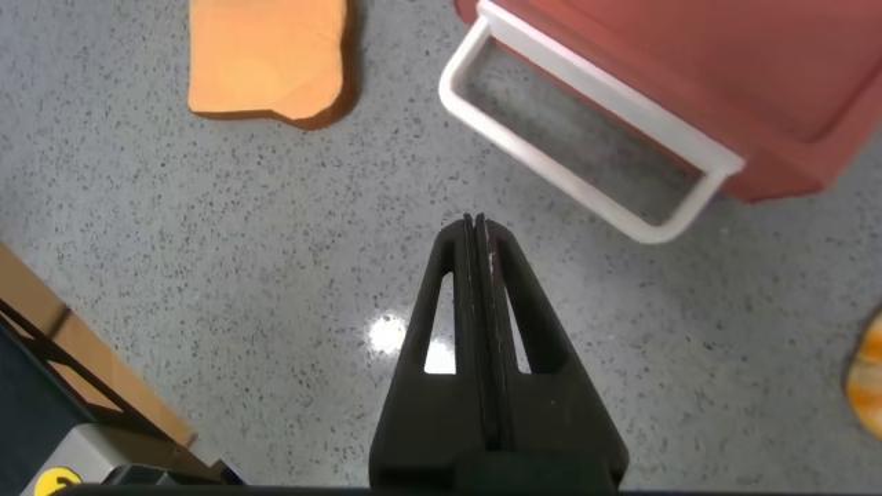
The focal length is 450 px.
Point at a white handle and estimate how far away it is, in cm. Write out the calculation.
Location: (636, 109)
Opposite edges: (456, 52), (702, 207)
Apparent size = √((702 - 456)² + (207 - 52)²) = 291 px
Physical size ≈ 14.7 cm
Depth = focal length · physical size / apparent size = 450 · 14.7 / 291 = 22.7 cm
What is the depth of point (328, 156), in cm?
30.1
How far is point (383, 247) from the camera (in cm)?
29.5
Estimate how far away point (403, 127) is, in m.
0.291
